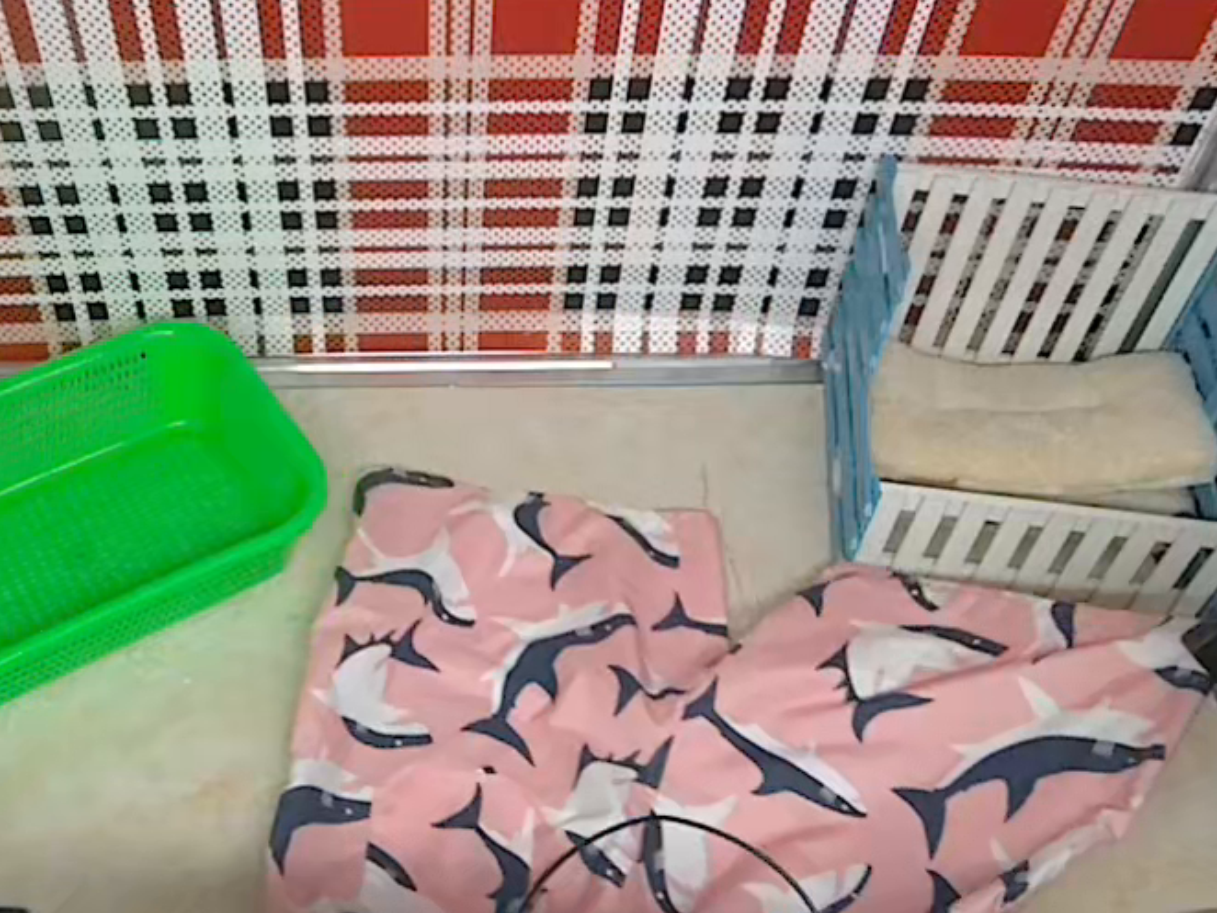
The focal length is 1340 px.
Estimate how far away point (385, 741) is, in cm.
98.9
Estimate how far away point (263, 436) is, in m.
1.097
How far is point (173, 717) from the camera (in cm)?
102.3
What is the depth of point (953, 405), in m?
1.164
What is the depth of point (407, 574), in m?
1.066
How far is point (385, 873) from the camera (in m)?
0.924
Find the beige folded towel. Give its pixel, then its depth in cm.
(984, 428), 110.0 cm
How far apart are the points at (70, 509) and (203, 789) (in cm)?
29.6
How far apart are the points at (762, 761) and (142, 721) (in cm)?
46.0
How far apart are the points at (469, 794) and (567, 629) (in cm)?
16.0
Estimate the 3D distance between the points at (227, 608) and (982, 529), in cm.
59.2
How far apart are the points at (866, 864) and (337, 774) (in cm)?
36.3
